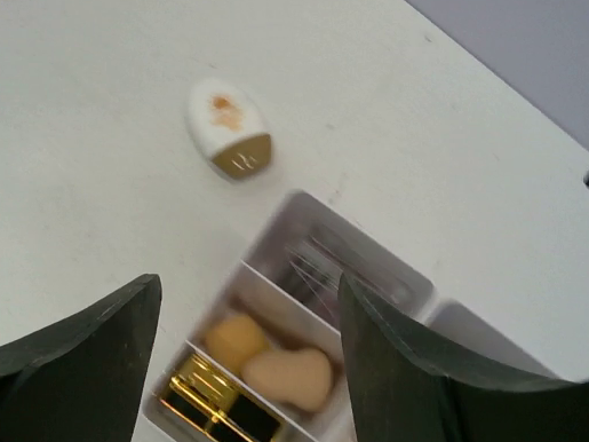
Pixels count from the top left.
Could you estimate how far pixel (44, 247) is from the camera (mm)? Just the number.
333

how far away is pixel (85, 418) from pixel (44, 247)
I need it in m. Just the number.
0.289

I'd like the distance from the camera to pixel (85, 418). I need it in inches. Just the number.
3.4

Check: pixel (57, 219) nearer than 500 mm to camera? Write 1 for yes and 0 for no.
1

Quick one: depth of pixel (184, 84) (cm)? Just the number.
40.6

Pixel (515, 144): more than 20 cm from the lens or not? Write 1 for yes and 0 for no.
1

